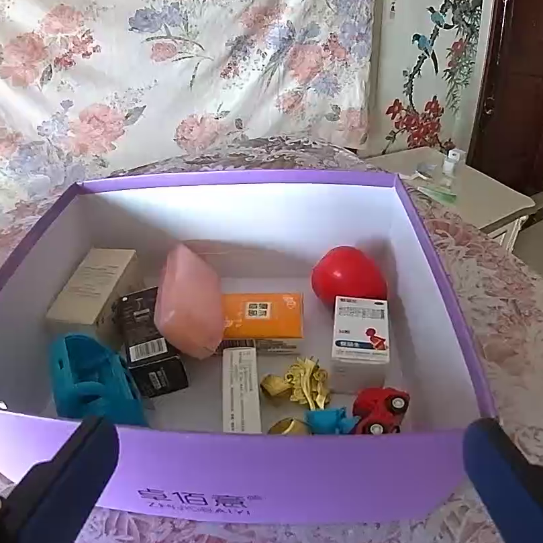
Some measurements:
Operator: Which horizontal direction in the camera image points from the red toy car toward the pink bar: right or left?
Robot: left
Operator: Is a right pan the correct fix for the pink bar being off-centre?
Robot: no
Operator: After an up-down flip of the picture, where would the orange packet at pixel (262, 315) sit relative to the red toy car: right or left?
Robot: left
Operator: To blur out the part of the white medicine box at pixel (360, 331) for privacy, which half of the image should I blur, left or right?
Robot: right
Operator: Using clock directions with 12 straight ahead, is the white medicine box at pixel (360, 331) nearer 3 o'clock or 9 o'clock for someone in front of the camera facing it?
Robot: 9 o'clock
